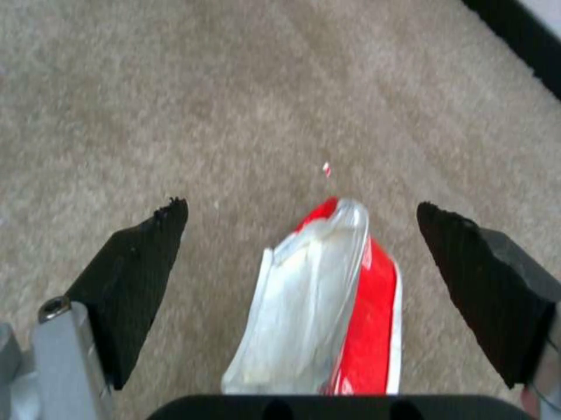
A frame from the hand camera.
- What's nearer the camera in this picture, point 454,364 or the red-and-white packet? Answer in a sentence. Not visible? Then just say missing.
- Between point 454,364 and the red-and-white packet, the one that comes first in depth is the red-and-white packet.
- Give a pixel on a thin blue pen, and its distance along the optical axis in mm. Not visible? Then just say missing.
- missing
